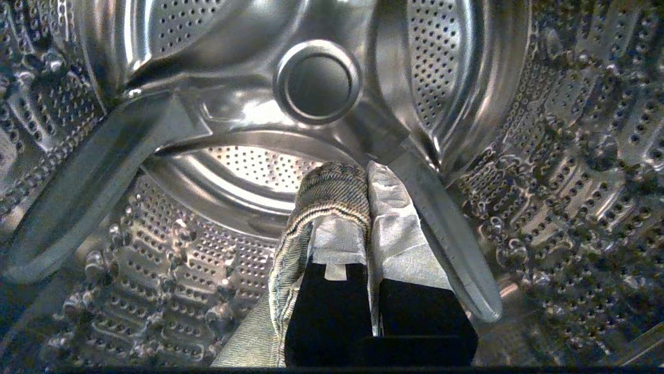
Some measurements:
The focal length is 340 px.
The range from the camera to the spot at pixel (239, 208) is 55.7 centimeters.
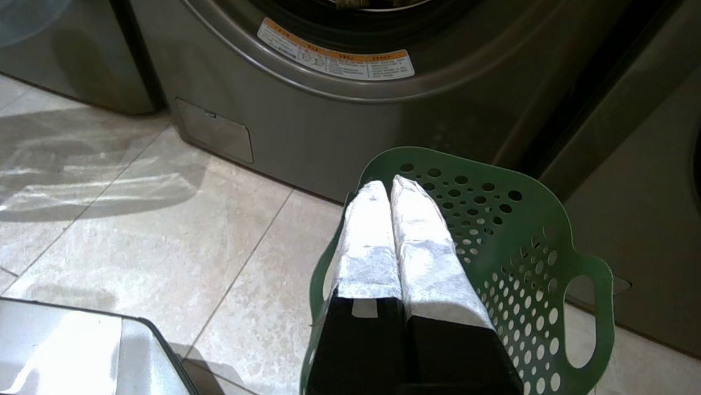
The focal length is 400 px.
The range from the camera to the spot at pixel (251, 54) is 62.8 centimeters.
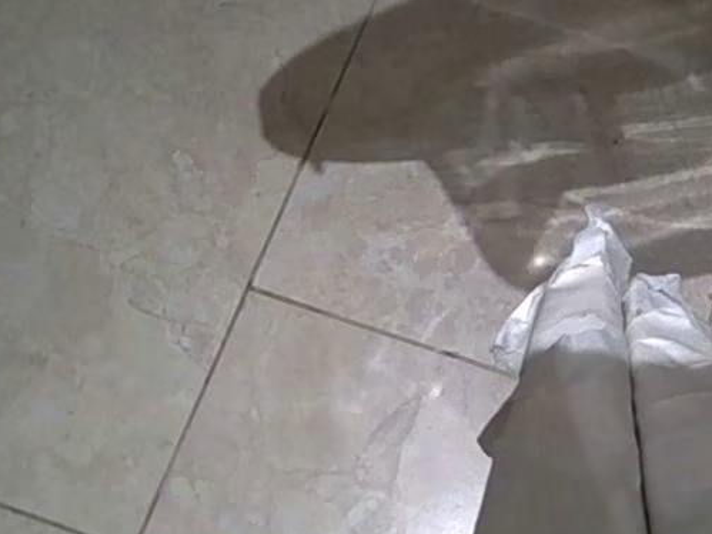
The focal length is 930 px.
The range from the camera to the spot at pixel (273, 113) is 78.3 centimeters.
